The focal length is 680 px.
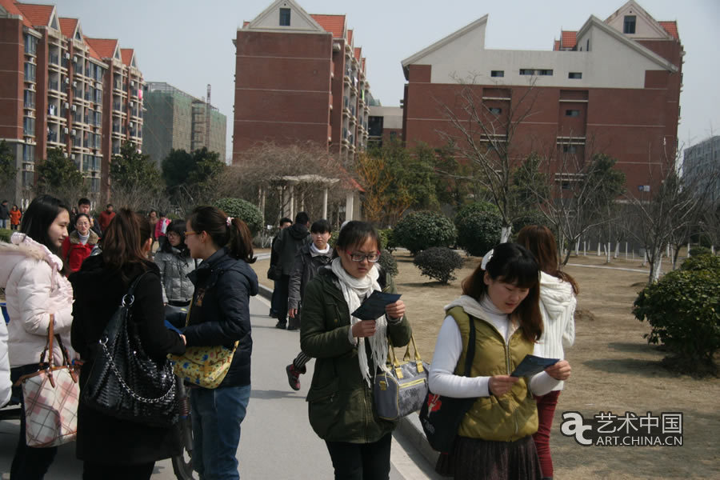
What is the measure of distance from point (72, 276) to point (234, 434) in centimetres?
119

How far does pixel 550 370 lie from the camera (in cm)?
261

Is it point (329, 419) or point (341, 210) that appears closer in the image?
point (329, 419)

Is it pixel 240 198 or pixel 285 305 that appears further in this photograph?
pixel 240 198

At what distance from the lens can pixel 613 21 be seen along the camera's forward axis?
6122 cm

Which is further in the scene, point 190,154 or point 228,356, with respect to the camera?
point 190,154

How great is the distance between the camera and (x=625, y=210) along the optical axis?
3375 centimetres

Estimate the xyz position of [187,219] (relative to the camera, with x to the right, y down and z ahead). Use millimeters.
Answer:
(-947, -112, 3744)

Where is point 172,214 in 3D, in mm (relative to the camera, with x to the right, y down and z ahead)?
(-11131, -1495, 40438)

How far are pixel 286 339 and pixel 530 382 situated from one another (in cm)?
718

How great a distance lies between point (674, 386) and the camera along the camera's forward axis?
23.9 feet

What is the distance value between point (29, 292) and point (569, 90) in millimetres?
57074

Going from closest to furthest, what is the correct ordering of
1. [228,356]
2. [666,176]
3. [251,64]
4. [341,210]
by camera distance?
1. [228,356]
2. [666,176]
3. [341,210]
4. [251,64]

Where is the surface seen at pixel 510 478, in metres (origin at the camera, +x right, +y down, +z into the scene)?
(0.61, 0.97, 2.78)

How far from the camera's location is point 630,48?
55.2 meters

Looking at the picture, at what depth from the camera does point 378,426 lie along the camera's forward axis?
10.3 ft

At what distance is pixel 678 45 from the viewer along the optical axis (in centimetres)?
6231

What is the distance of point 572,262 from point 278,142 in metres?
28.7

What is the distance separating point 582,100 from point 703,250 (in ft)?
96.9

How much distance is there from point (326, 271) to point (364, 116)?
232ft

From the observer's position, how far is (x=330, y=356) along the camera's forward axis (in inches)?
124

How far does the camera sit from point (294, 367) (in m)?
4.91

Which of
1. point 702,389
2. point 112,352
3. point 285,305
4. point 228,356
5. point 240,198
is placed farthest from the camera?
point 240,198
